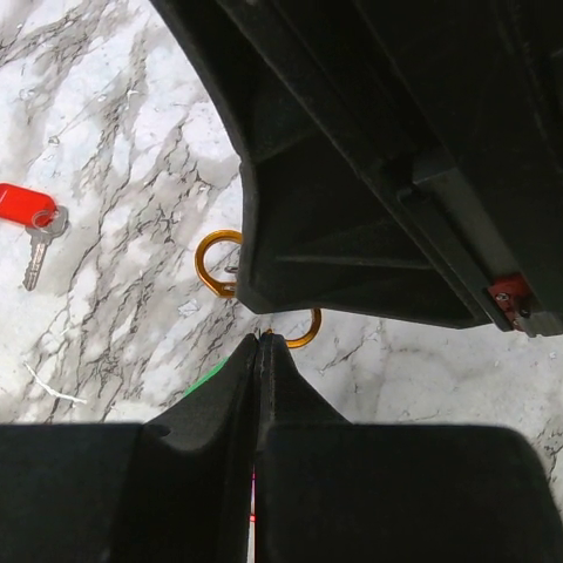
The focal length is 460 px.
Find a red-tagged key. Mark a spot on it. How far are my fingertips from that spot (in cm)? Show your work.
Where the fingertips would meet: at (261, 345), depth ≈ 14.9 cm
Red-tagged key: at (29, 208), depth ≈ 27.2 cm
Forward = object depth − fingertip depth = 27.2 − 14.9 = 12.3 cm
Right of the fingertips ≈ -14.4 cm
Down from the fingertips ≈ -6.6 cm
Distance = √(forward² + right² + down²) = √(12.3² + (-14.4)² + (-6.6)²) = 20.1 cm
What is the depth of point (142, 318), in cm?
25.1
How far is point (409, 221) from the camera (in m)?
0.08
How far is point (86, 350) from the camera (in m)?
0.25
